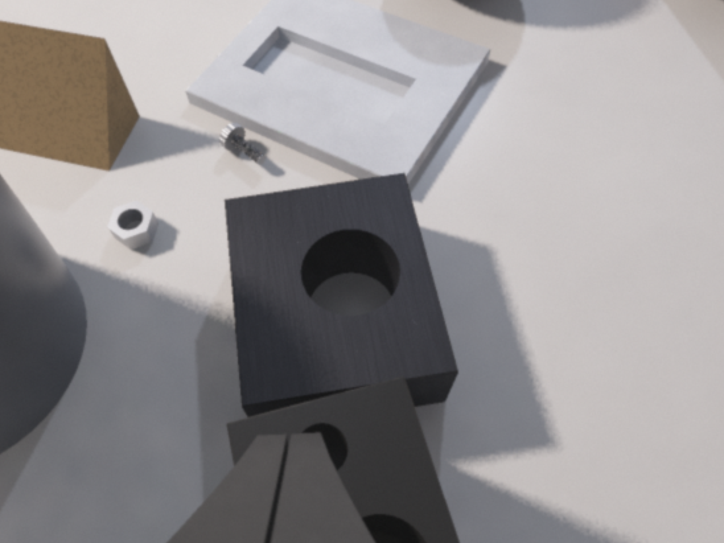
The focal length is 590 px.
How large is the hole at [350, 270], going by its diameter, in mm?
33 mm.
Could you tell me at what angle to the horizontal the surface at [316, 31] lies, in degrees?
0 degrees.
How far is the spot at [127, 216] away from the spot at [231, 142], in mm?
54 mm.
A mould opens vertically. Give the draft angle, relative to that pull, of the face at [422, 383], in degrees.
1 degree.
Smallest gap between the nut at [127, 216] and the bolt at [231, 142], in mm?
43 mm.
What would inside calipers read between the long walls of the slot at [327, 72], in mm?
30 mm.
